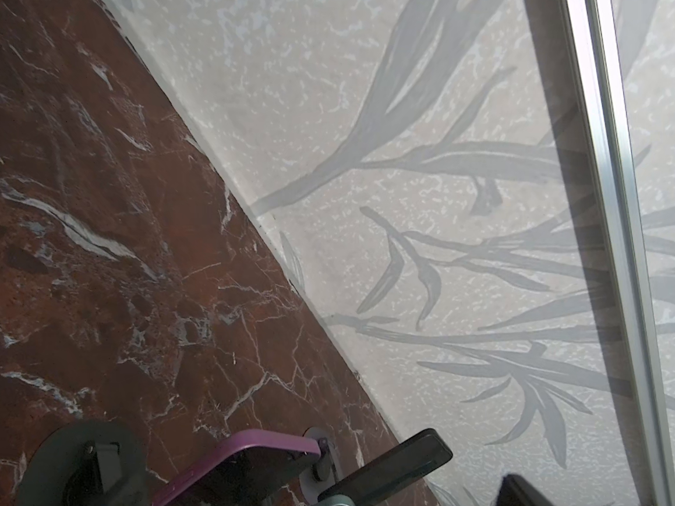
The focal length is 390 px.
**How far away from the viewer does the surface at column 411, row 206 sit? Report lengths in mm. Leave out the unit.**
498

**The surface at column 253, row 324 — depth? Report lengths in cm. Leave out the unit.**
44.5

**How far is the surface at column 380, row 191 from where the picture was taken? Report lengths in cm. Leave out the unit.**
49.5

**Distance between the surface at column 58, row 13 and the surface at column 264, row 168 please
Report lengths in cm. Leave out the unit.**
23.9

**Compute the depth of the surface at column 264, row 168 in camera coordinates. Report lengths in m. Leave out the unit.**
0.504

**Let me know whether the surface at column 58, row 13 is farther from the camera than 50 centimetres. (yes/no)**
No

